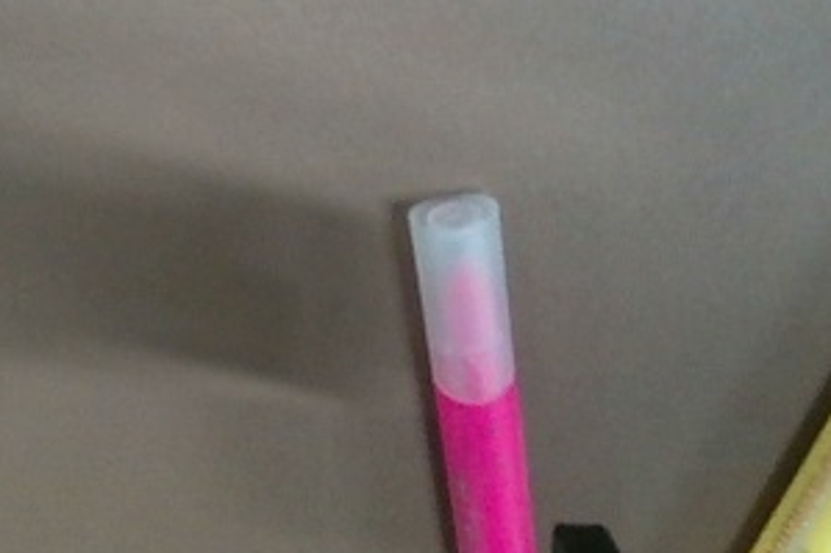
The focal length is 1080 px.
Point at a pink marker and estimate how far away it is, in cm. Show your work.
Location: (454, 232)
Opposite edges: (447, 477), (527, 468)
Span in the image = √((527 − 447)² + (477 − 468)²) = 81 px
Physical span ≈ 1.5 cm
Depth = focal length × physical span ÷ span in the image = 1080 × 1.5 ÷ 81 = 20.0 cm
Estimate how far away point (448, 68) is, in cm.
17.9
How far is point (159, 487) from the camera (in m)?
0.213
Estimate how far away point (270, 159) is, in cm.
18.5
